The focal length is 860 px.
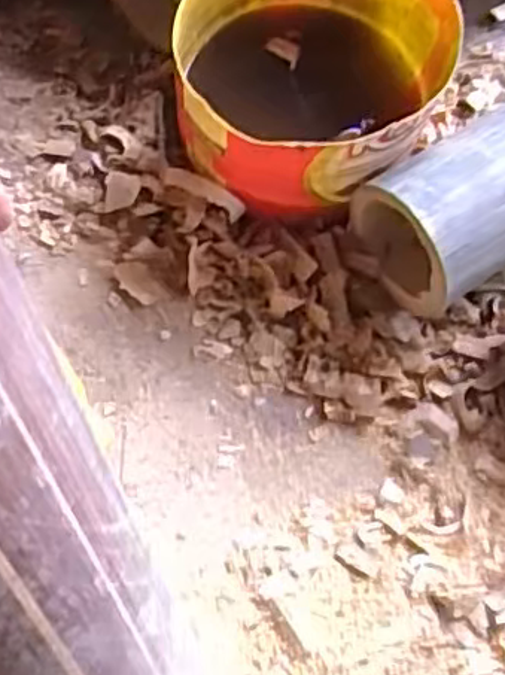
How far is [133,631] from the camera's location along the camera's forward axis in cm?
26.1

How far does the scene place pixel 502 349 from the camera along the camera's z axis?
49.6 cm

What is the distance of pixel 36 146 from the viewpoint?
517mm

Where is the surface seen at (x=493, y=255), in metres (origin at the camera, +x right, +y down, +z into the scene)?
(0.120, -0.042, 0.446)

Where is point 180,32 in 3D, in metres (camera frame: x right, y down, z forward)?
(-0.040, -0.171, 0.468)

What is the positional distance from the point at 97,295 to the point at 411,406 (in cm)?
18.5

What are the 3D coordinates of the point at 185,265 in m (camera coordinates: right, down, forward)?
(-0.039, -0.042, 0.497)

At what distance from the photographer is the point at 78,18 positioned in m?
0.551

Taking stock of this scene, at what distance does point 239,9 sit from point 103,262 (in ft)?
0.583

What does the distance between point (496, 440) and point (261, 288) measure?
148 mm

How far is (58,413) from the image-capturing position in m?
0.216

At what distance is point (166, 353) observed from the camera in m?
0.488

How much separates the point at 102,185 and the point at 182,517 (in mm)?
196

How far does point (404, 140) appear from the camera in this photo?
0.454 meters

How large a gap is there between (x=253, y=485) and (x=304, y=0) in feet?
0.964

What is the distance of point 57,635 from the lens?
0.234 m

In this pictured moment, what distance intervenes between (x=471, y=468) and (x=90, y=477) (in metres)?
0.295

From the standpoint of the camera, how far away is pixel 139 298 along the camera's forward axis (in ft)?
1.615
